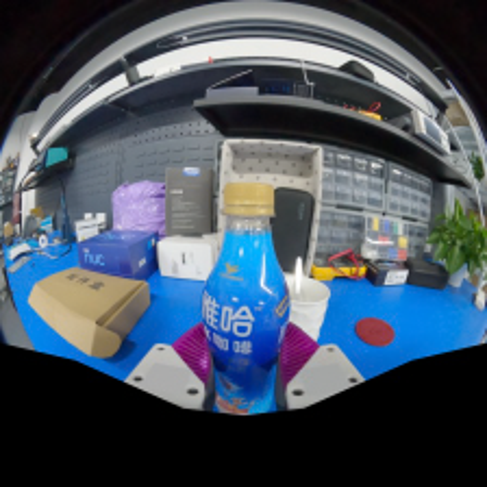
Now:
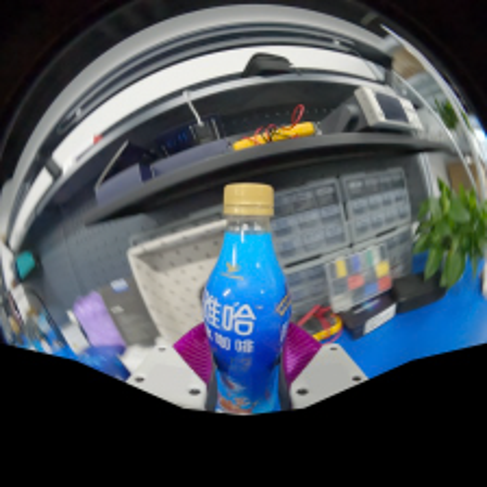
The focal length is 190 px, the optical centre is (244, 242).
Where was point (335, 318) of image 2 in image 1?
[362, 264]
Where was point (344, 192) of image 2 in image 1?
[388, 173]
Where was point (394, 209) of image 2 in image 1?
[418, 205]
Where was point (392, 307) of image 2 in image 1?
[406, 272]
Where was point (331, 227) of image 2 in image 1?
[374, 192]
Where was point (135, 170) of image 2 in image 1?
[253, 89]
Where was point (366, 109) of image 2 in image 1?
[415, 123]
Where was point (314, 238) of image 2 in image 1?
[361, 194]
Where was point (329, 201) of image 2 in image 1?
[377, 173]
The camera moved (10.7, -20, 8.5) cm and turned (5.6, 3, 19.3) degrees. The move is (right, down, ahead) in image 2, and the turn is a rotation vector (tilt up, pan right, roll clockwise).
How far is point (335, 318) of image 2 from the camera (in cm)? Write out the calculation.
In image 1: (362, 264)
Lens distortion: too large to triangulate
Estimated depth ≈ 42.3 cm
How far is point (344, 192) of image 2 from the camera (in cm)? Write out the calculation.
In image 1: (388, 173)
Lens distortion: too large to triangulate
Estimated depth ≈ 42.0 cm
